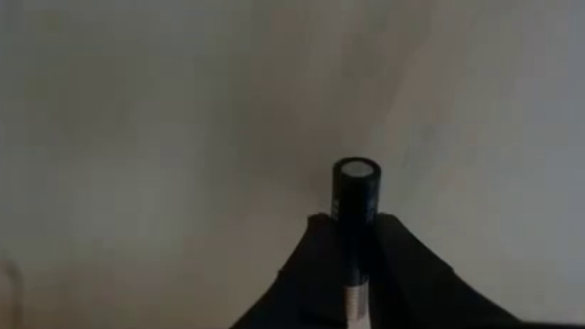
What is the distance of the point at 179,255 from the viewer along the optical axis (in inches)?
4.92

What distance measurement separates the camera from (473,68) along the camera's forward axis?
0.366 feet

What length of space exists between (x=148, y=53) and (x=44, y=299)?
75mm

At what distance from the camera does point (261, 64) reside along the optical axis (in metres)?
0.10

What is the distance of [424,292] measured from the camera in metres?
0.07

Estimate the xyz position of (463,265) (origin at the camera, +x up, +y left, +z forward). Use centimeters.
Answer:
(-3.1, -5.2, 14.0)

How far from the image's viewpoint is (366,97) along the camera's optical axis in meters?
0.11

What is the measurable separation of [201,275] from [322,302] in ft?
0.23

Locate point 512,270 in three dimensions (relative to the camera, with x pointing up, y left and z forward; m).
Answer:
(-0.033, -0.069, 0.143)

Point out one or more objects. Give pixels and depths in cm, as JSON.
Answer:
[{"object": "dark battery", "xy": [354, 197], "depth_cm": 9.7}]

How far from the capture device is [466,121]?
0.386 feet

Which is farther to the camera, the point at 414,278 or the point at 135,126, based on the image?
the point at 135,126

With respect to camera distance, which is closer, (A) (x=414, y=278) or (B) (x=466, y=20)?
(A) (x=414, y=278)

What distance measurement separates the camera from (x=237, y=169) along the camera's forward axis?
0.12m

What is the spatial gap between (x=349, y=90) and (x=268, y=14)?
0.085 feet

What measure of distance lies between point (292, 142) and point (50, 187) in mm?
59

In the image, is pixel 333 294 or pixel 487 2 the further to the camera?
pixel 487 2

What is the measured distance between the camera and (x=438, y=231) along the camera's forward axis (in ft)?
0.43
